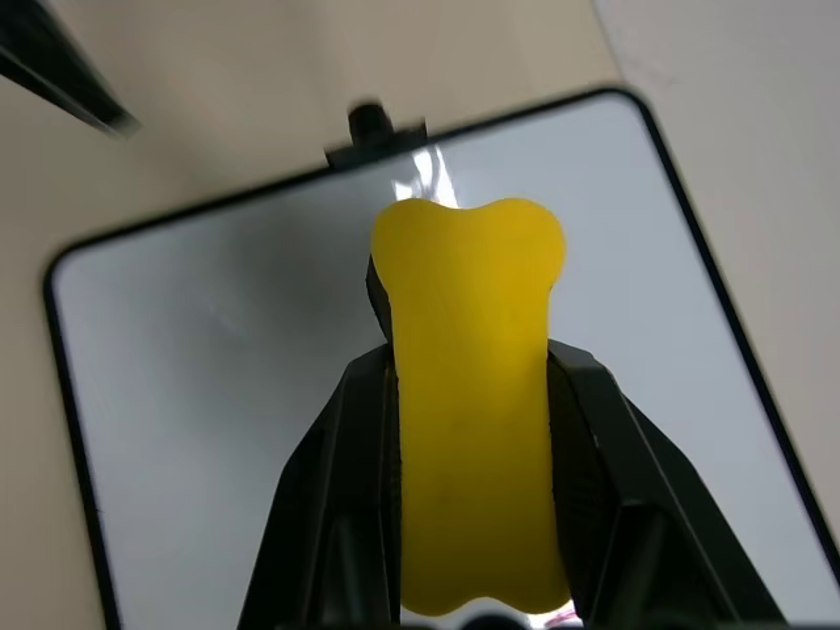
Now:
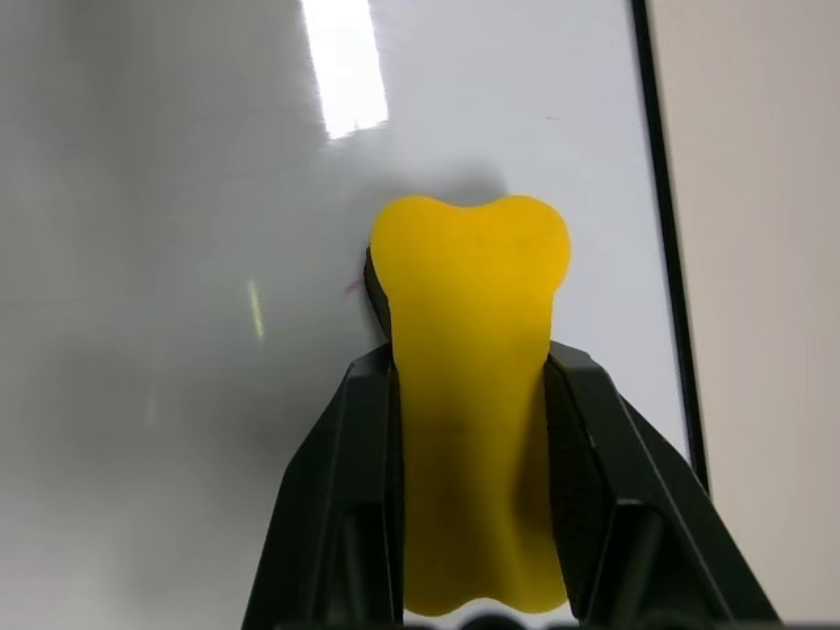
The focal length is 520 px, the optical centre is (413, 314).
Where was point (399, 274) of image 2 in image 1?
moved
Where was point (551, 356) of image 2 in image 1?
on the gripper
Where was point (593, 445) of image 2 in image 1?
on the gripper
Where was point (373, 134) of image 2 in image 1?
hidden
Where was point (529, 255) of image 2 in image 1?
moved
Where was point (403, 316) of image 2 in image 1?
moved
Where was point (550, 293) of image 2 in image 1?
moved
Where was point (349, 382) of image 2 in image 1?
on the gripper
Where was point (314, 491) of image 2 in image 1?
on the gripper
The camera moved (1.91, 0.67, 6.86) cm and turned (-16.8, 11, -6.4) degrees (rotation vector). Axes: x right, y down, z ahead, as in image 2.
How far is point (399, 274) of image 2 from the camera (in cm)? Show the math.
In image 1: it moved, so can't triangulate
Depth ≈ 8.3 cm
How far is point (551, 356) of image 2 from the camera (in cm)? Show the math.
In image 1: it moves with the camera, so can't triangulate
Depth ≈ 8.5 cm
